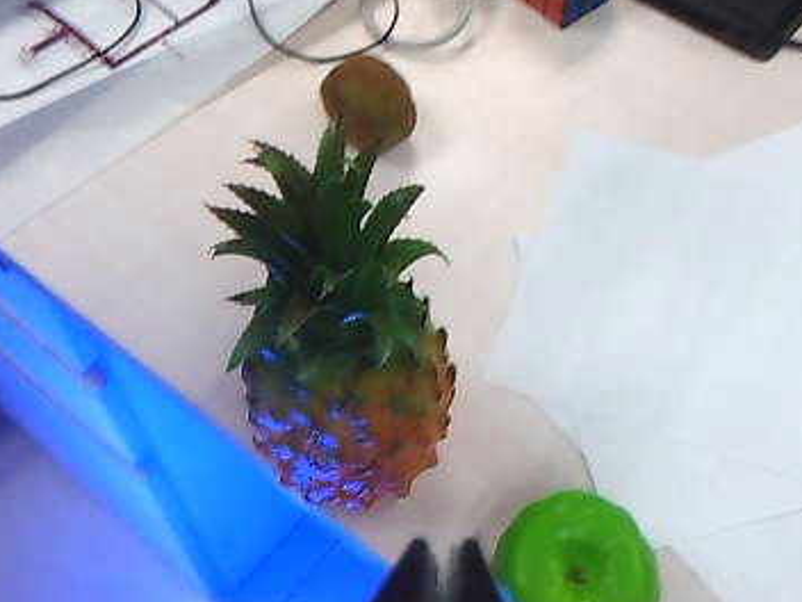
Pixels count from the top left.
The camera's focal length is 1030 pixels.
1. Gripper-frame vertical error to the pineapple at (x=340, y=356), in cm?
Down 23.5 centimeters.
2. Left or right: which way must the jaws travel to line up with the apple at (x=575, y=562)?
Right.
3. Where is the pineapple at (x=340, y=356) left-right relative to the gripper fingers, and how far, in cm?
Left 8.5 centimeters.
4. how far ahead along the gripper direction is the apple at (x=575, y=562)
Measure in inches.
9.6 inches.
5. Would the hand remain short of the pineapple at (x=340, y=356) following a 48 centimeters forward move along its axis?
No.
